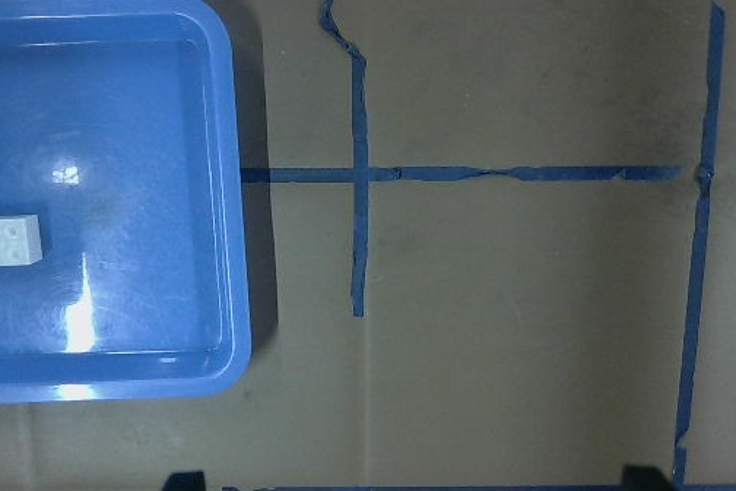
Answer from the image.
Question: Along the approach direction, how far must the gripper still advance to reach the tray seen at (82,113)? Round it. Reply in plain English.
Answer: The gripper's remaining advance to be level with the tray seen at (82,113) is 0.31 m.

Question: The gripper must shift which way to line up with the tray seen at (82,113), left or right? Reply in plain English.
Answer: For alignment with the tray seen at (82,113), the direction of travel is left.

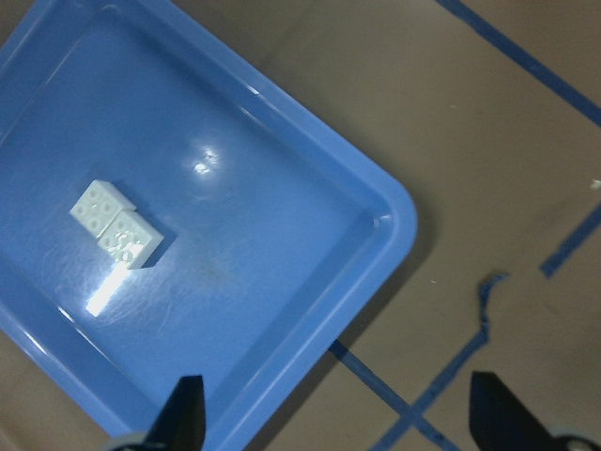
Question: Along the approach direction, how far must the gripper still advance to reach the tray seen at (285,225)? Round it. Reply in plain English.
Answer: The gripper's remaining advance to be level with the tray seen at (285,225) is 0.17 m.

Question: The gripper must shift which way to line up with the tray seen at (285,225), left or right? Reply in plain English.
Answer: For alignment with the tray seen at (285,225), the direction of travel is left.

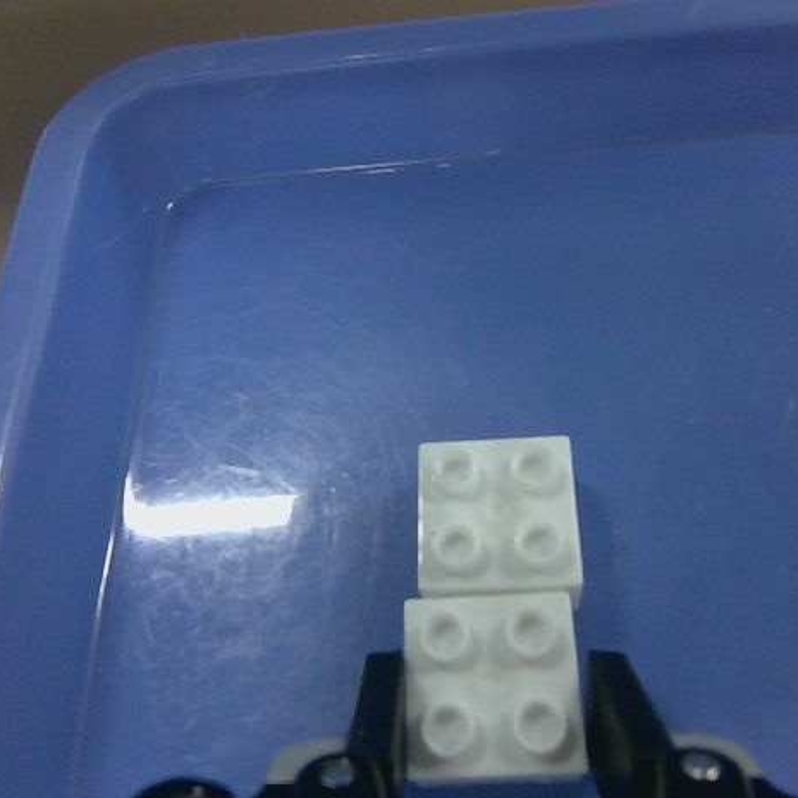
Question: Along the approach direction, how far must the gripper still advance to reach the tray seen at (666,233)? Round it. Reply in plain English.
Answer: The gripper's remaining advance to be level with the tray seen at (666,233) is 0.06 m.

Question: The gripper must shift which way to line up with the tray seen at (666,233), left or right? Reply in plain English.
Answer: For alignment with the tray seen at (666,233), the direction of travel is right.

